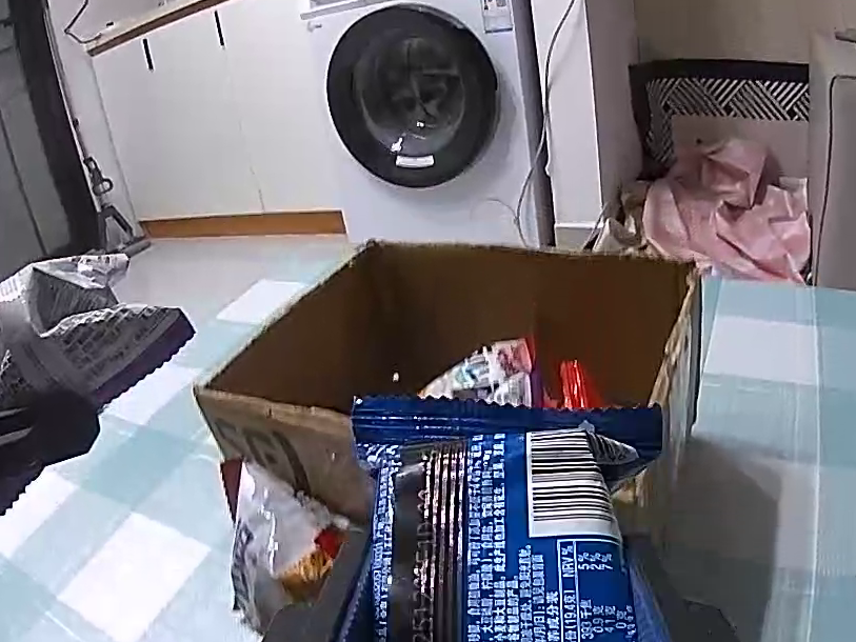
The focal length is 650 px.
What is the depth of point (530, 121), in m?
1.698
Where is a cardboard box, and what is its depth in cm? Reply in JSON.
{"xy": [394, 315], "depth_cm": 41.9}
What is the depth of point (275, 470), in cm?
29.4
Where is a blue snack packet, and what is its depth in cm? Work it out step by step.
Location: (499, 585)
Endpoints: (368, 555), (625, 565)
Span in pixels = √((625 − 368)² + (565 − 555)²) = 257 px
Real span ≈ 4.2 cm
Depth = focal length × real span ÷ span in pixels = 650 × 4.2 ÷ 257 = 10.6 cm
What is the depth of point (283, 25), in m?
1.881
